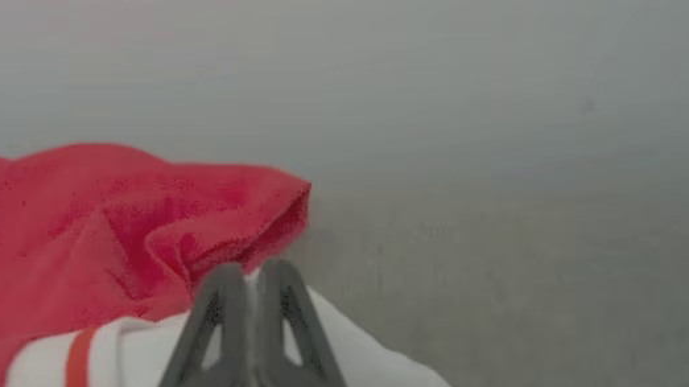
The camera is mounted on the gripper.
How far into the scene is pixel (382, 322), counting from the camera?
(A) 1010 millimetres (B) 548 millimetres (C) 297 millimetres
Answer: (C)
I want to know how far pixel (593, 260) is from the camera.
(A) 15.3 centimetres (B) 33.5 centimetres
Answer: (B)
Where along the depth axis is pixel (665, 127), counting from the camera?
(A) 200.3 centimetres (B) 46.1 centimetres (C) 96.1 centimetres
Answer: (B)
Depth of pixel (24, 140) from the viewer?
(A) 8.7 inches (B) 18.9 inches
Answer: (B)
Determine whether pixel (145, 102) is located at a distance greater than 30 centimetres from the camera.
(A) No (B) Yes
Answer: (B)
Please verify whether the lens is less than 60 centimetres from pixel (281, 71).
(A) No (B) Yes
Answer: (B)
